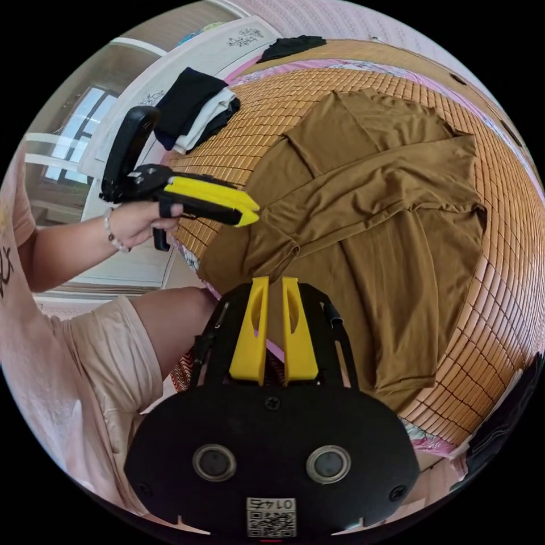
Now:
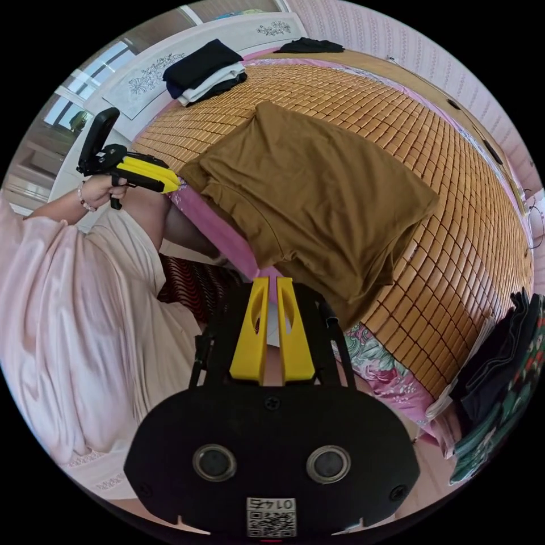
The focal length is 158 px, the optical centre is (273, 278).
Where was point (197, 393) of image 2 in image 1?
on the gripper
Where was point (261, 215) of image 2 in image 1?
hidden
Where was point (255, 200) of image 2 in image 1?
hidden
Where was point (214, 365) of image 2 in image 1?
on the gripper
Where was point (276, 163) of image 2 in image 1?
[329, 253]
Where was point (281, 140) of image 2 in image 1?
[325, 206]
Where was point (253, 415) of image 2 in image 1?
on the gripper
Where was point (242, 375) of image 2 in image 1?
on the gripper
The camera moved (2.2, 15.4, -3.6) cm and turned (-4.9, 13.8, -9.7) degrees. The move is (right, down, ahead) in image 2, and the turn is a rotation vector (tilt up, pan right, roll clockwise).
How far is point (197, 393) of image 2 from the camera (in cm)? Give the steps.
Same point in image 1: it moves with the camera, so can't triangulate
Estimated depth ≈ 4.5 cm
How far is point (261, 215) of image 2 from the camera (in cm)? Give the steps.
Same point in image 1: hidden, so can't triangulate
Estimated depth ≈ 21.9 cm
